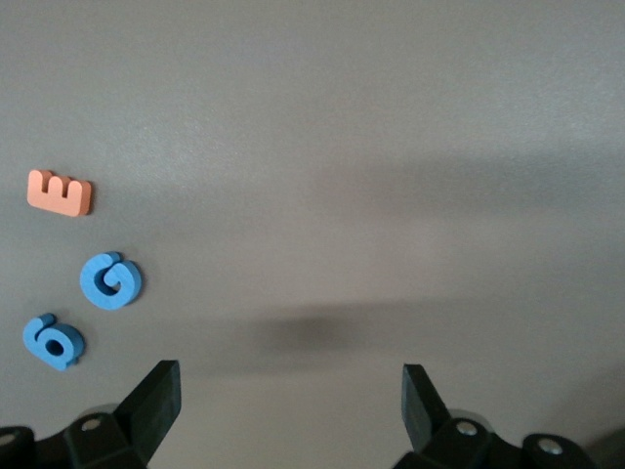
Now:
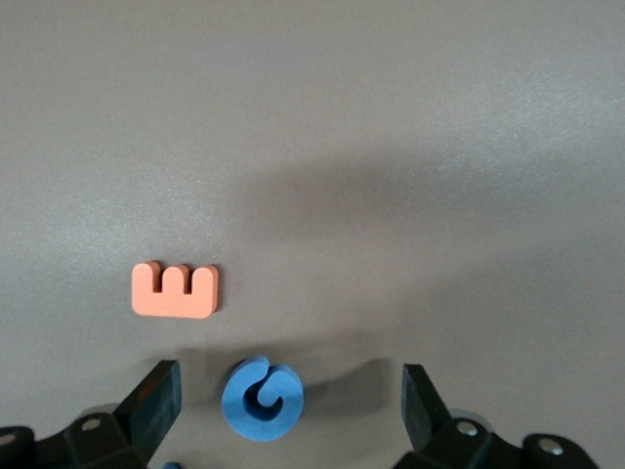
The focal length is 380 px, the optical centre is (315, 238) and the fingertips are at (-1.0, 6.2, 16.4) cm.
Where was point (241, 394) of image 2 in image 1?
[93, 273]
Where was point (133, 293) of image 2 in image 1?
[28, 189]
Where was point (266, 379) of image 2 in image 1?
[111, 267]
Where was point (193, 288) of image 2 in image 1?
[68, 195]
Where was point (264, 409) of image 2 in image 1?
[108, 287]
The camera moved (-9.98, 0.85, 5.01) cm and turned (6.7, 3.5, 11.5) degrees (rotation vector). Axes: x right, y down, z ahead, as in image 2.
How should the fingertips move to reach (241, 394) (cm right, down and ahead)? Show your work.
In image 1: (93, 273)
Lens distortion: small
Corrected for the turn = (93, 273) rotated by (-6.7, -3.5, -11.5) degrees = (72, 370)
Disparity in x = 72 - 241 = -169 px
Pixels from centre = 72 - 315 = -243 px
Depth = (focal length * move right - pixels from centre * move ahead) / disparity = (380 * (-9.98) - (-243) * 5.01) / (-169) = (-3792.4 - (-1217.43)) / (-169) = -2574.97 / (-169) = 15.2 cm
Right of the camera = (x - centre x) * depth / focal length = (241 - 315) * 15.2 / 380 = -3.0 cm
Down from the camera = (y - centre y) * depth / focal length = (394 - 238) * 15.2 / 380 = 6.2 cm
Offset = (right, down, depth) - fingertips = (-3.0, 6.2, 15.2) - (-1.0, 6.2, 16.4) = (-2.0, 0.0, -1.2) cm
Between the fingers? yes
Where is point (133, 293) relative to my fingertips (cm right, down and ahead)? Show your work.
In image 1: (28, 189)
Lens distortion: small
Corrected for the turn = (28, 189) rotated by (-6.7, -3.5, -11.5) degrees = (-10, 295)
Disparity in x = -10 - 133 = -143 px
Pixels from centre = -10 - 315 = -325 px
Depth = (focal length * move right - pixels from centre * move ahead) / disparity = (380 * (-9.98) - (-325) * 5.01) / (-143) = (-3792.4 - (-1628.25)) / (-143) = -2164.15 / (-143) = 15.1 cm
Right of the camera = (x - centre x) * depth / focal length = (133 - 315) * 15.1 / 380 = -7.2 cm
Down from the camera = (y - centre y) * depth / focal length = (293 - 238) * 15.1 / 380 = 2.2 cm
Offset = (right, down, depth) - fingertips = (-7.2, 2.2, 15.1) - (-1.0, 6.2, 16.4) = (-6.2, -4.0, -1.3) cm
Between the fingers? no
